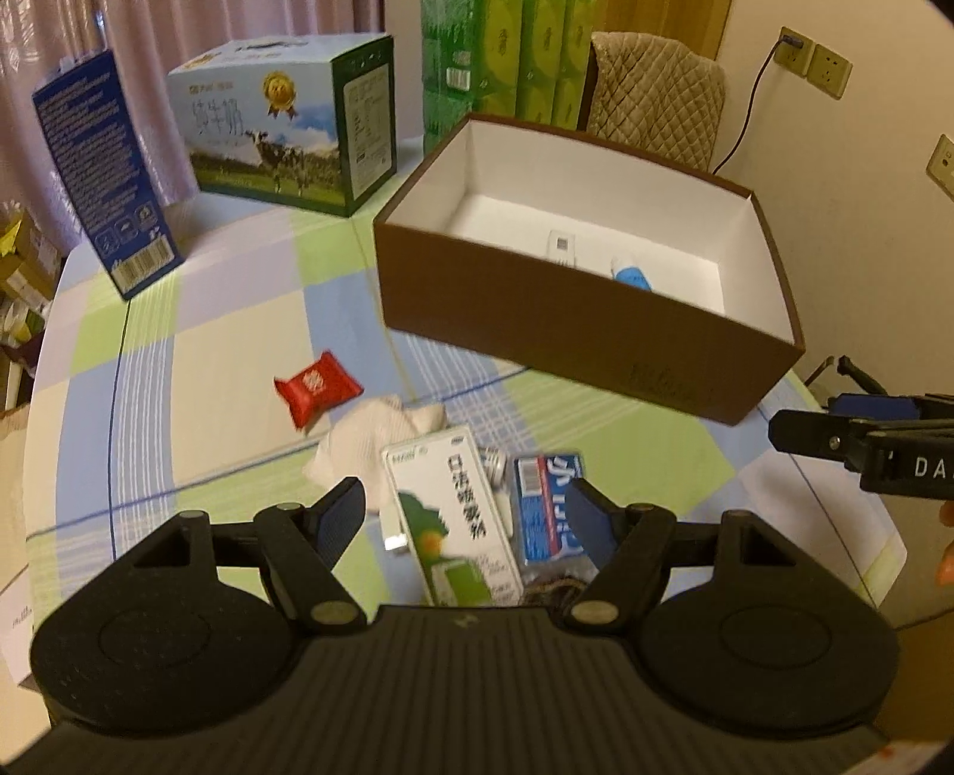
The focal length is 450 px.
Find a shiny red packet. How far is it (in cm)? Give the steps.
Location: (322, 386)
Edges: (307, 367), (330, 408)
Size in pixels = sqrt((330 - 307)^2 + (408 - 367)^2) = 47 px
True size ≈ 3.7 cm
Depth = focal length * true size / size in pixels = 450 * 3.7 / 47 = 35.4 cm
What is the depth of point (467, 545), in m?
0.240
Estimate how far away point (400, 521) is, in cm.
25.3
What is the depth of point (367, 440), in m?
0.289
